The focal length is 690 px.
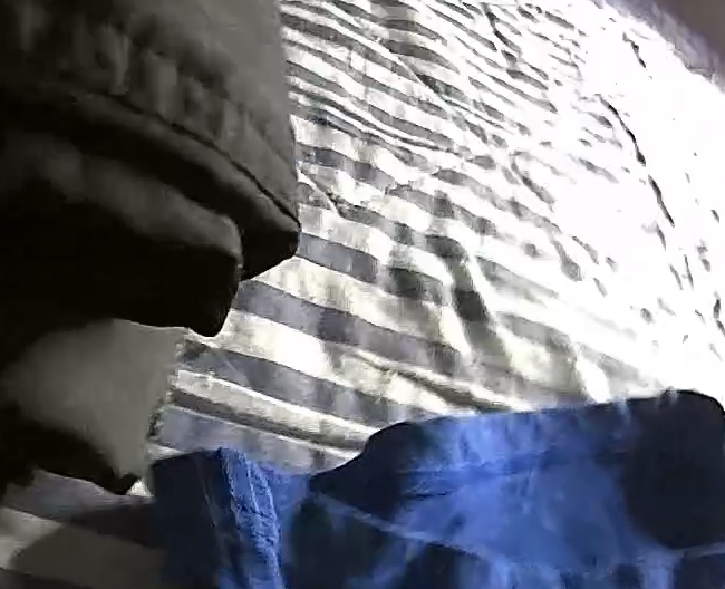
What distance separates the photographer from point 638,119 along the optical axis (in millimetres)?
447

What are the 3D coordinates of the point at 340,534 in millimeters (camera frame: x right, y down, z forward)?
(-4, 49, 135)

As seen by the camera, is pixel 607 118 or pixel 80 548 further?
pixel 607 118

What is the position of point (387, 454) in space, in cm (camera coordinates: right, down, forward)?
(0.6, 3.7, 15.8)

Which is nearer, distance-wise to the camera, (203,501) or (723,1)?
(203,501)

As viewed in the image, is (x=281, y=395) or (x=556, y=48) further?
(x=556, y=48)

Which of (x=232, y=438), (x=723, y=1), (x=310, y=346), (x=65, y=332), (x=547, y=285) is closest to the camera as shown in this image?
(x=65, y=332)

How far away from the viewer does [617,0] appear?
0.73 m

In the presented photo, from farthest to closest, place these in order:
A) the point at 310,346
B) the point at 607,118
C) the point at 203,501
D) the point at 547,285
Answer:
the point at 607,118
the point at 547,285
the point at 310,346
the point at 203,501

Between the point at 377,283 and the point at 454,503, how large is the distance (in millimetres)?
80

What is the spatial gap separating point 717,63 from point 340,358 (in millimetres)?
906

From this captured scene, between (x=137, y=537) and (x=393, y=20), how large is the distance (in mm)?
299

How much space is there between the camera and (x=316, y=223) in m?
0.22

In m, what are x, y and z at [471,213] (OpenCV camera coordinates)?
(0.043, -0.032, 0.269)

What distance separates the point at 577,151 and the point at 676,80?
32.4 centimetres

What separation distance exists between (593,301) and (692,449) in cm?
8.3

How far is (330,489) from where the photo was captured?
0.15 meters

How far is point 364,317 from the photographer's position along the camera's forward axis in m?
0.21

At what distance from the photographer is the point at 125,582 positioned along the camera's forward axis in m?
0.13

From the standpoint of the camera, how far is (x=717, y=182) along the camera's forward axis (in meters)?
0.47

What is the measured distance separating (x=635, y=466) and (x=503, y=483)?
5.8cm

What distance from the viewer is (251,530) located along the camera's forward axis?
0.12m

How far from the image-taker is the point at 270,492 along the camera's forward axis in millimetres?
127
